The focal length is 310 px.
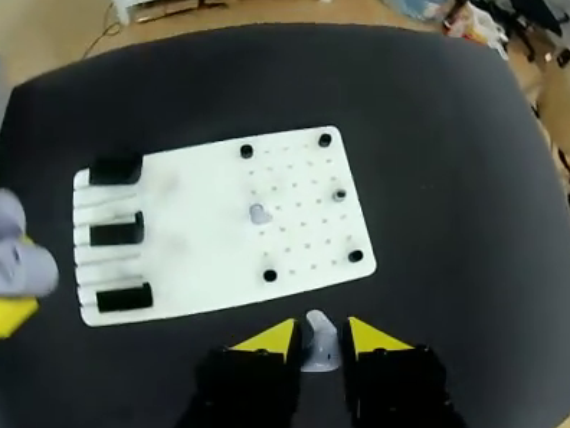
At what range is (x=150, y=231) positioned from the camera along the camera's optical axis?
271 mm

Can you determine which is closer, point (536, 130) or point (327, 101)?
point (327, 101)

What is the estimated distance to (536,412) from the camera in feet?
0.780

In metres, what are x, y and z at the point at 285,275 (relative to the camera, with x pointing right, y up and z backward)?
(0.000, -0.055, -0.269)

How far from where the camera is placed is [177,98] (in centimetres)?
31.8

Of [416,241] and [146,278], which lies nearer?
[146,278]

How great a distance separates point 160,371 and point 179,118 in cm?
25.7

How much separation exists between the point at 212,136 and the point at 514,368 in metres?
0.446

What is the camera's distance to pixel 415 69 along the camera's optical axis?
355mm

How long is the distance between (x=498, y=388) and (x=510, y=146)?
33.1 cm

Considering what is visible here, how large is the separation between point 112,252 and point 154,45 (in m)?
0.272

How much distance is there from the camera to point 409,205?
11.84 inches

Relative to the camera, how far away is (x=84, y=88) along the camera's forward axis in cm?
31.6

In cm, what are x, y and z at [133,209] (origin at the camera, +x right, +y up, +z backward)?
(-15.1, 0.4, -27.5)

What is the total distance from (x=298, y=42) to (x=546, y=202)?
16.49 inches

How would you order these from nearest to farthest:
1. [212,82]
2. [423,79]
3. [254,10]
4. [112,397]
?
[112,397] < [212,82] < [423,79] < [254,10]

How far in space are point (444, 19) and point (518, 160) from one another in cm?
164.4

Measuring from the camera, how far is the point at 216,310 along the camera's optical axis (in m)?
0.261

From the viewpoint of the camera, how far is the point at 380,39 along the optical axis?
36.5 centimetres

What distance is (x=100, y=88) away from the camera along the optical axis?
1.040ft

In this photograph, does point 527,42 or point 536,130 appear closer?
point 536,130

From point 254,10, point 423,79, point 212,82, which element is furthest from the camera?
point 254,10

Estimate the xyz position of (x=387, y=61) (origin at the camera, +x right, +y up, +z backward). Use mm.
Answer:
(131, 206, -354)
